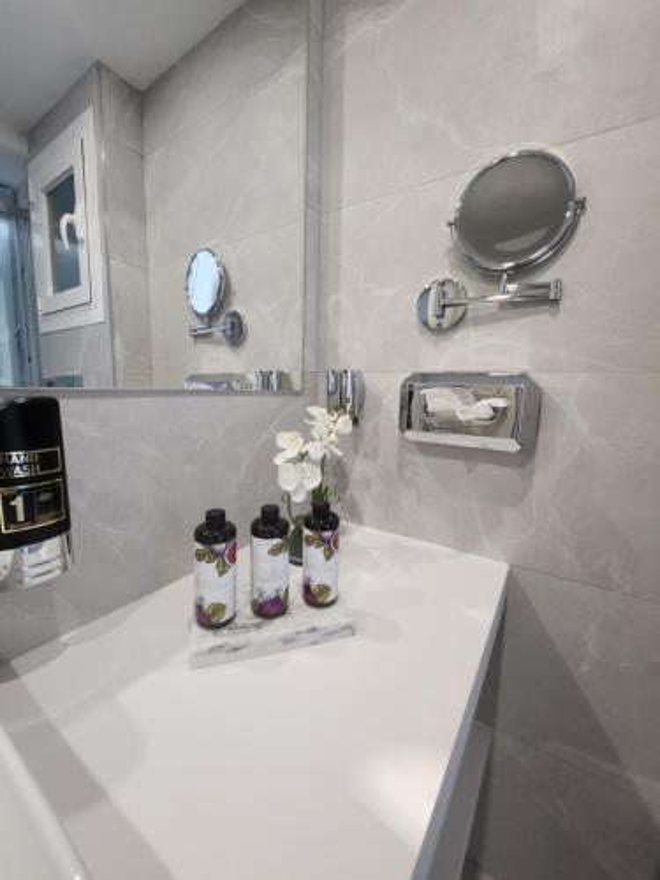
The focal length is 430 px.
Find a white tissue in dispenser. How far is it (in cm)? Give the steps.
Location: (470, 410)
Opposite edges: (400, 405), (539, 414)
Size in the image = √((539 - 400)² + (414 - 405)²) = 139 px
Physical size ≈ 24.7 cm
Distance from the camera = focal length × physical size / size in the image = 430 × 24.7 / 139 = 76.4 cm
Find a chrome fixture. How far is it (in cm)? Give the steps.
Location: (507, 234)
Opposite edges: (440, 330), (560, 159)
Size in the image = √((560 - 440)² + (330 - 159)²) = 209 px
Physical size ≈ 35.0 cm
Distance from the camera = focal length × physical size / size in the image = 430 × 35.0 / 209 = 72.0 cm
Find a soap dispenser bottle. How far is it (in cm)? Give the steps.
Location: (215, 571)
Opposite edges: (213, 629), (215, 509)
Size in the image = √((215 - 213)² + (629 - 509)²) = 120 px
Physical size ≈ 15.7 cm
Distance from the camera = focal length × physical size / size in the image = 430 × 15.7 / 120 = 56.3 cm
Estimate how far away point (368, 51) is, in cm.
84.2
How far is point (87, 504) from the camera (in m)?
0.589
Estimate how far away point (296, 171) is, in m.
0.890
